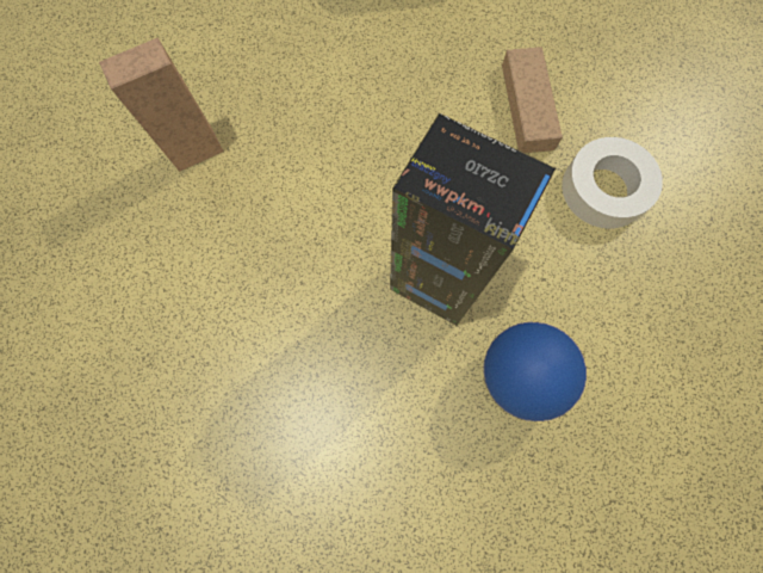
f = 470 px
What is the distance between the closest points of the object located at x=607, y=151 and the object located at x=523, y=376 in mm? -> about 90 millimetres
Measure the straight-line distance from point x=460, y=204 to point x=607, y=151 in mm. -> about 204 millimetres
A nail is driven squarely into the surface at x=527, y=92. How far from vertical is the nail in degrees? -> about 0°
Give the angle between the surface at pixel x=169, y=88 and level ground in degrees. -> about 90°
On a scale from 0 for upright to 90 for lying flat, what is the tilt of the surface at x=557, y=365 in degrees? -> about 81°
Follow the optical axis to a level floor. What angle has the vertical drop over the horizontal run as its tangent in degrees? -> about 74°
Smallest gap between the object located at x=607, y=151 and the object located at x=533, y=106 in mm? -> about 15 millimetres
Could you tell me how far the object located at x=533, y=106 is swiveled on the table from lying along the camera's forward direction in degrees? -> about 3°
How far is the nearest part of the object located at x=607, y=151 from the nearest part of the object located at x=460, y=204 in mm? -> about 82 millimetres
